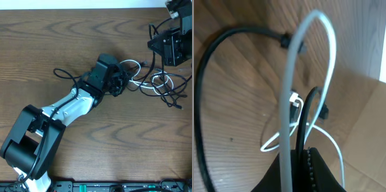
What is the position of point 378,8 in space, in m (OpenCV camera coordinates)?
(0.194, -0.190, 0.365)

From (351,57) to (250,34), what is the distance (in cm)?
27.1

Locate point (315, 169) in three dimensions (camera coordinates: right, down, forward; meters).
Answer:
(0.011, 0.030, 0.070)

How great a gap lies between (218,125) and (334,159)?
0.703 metres

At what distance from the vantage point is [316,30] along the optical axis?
0.218 metres

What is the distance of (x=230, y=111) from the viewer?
6.60 inches

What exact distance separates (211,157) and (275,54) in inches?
4.76

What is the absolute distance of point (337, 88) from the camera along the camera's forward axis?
37.9 centimetres

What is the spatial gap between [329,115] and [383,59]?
37.8cm

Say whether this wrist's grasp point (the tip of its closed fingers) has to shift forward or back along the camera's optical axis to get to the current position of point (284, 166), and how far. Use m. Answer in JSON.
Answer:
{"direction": "back", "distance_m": 0.023}

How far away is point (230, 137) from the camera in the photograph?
0.184 meters

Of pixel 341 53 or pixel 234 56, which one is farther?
pixel 341 53

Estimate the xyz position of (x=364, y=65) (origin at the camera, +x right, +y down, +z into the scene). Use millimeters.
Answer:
(213, -86, 481)

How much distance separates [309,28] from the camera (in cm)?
20.6

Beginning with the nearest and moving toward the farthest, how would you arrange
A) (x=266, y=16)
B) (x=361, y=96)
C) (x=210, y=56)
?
(x=210, y=56), (x=266, y=16), (x=361, y=96)

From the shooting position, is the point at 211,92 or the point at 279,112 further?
the point at 279,112

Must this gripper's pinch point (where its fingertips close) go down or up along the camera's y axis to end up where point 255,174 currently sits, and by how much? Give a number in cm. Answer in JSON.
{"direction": "down", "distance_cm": 8.3}

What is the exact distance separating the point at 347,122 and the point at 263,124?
49.3 cm

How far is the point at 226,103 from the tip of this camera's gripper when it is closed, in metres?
0.093

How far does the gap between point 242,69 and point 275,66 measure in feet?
0.137

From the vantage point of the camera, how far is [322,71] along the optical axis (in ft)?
0.925

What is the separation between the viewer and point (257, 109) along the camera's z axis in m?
0.196

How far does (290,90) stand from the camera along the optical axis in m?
0.232

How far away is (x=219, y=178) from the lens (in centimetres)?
19.8

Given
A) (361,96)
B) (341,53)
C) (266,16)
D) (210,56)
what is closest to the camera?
(210,56)

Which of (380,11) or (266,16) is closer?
(266,16)

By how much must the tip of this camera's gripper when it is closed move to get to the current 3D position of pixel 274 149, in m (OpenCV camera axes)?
(-0.028, 0.050, 0.179)
